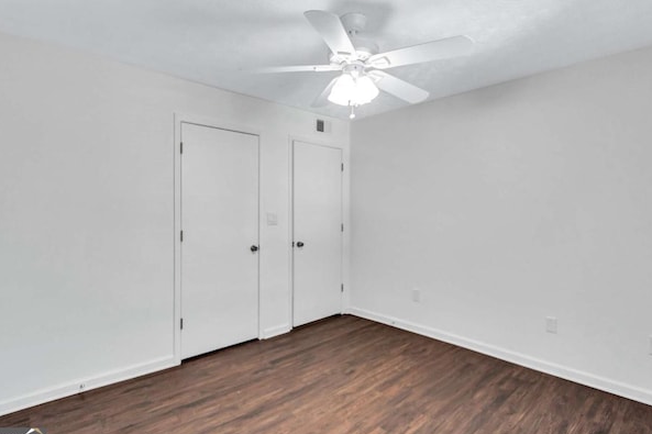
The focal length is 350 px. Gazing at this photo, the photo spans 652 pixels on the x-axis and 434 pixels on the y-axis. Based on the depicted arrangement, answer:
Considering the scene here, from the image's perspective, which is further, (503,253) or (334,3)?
(503,253)

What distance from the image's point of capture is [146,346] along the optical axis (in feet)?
9.21

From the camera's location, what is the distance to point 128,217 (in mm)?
2699

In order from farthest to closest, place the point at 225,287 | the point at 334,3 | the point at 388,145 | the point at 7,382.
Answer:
1. the point at 388,145
2. the point at 225,287
3. the point at 7,382
4. the point at 334,3

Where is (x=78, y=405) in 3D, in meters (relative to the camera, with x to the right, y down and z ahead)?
(-1.62, 1.24, 2.33)

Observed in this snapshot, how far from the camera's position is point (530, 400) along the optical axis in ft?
7.81

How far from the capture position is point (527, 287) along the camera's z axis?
2.91m

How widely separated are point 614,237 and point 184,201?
3.31 meters

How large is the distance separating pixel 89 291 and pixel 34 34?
173cm

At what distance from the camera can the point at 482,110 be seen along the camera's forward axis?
3.17 meters

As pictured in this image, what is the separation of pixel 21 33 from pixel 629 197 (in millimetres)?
4178

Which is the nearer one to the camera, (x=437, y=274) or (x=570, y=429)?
(x=570, y=429)

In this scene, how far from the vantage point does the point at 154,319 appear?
9.33 feet

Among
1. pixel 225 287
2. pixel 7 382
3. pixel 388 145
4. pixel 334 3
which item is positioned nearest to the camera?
pixel 334 3

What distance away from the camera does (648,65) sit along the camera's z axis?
2.35 meters

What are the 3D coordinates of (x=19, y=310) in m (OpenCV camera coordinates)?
(-1.98, 0.60, 2.30)

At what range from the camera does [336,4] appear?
1900 mm

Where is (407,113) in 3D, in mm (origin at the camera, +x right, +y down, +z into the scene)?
(869, -1103, 3735)

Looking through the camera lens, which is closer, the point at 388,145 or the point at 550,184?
the point at 550,184

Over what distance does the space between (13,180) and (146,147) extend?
0.84 meters

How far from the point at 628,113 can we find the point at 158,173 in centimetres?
351

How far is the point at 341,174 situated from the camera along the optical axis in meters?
4.25

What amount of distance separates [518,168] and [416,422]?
84.2 inches
